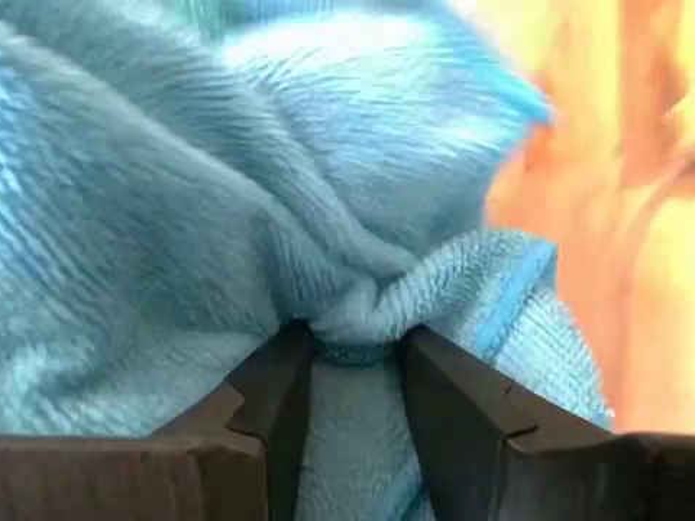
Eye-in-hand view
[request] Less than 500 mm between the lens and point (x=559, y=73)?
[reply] yes
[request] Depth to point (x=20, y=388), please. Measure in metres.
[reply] 0.076 m.
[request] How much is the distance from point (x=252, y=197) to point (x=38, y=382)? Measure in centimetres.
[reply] About 4.9 cm apart.
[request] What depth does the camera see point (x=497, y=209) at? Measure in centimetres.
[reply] Depth: 20.2 cm.
